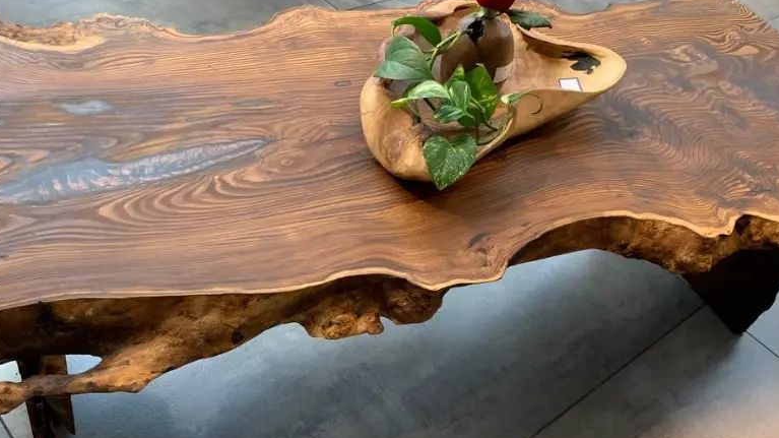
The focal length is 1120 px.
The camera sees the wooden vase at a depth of 158cm.
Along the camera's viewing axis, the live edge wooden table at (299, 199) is 137cm out.
